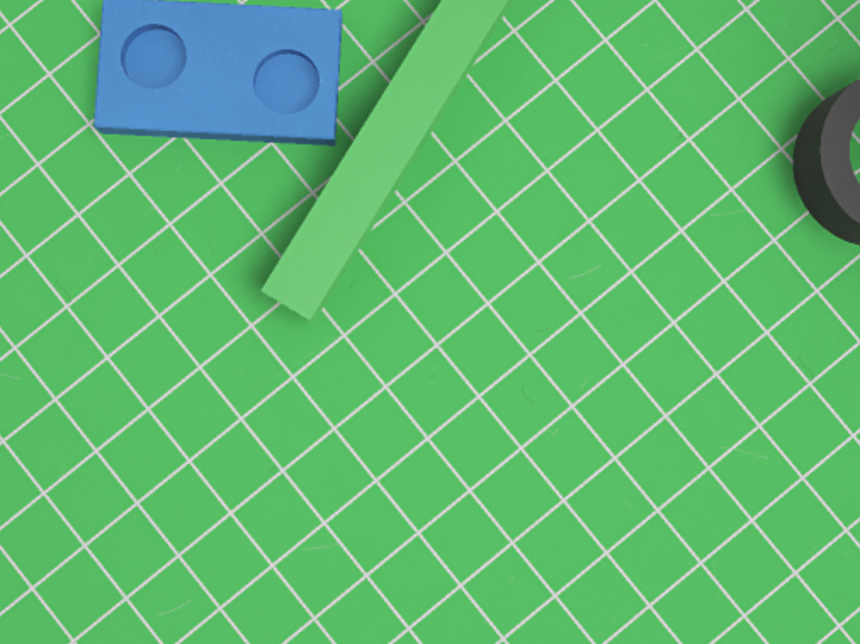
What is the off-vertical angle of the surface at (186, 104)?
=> 90 degrees
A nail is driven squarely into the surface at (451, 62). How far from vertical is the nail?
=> 0 degrees
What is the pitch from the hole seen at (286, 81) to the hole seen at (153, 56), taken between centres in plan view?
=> 38 mm
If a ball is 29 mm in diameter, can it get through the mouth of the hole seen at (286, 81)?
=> no
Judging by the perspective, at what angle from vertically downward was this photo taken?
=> 4 degrees
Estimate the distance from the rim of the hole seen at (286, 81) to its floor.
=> 5 mm
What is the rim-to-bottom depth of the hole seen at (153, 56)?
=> 5 mm
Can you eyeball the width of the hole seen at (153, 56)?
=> 19 mm
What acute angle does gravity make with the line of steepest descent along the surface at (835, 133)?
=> 90 degrees
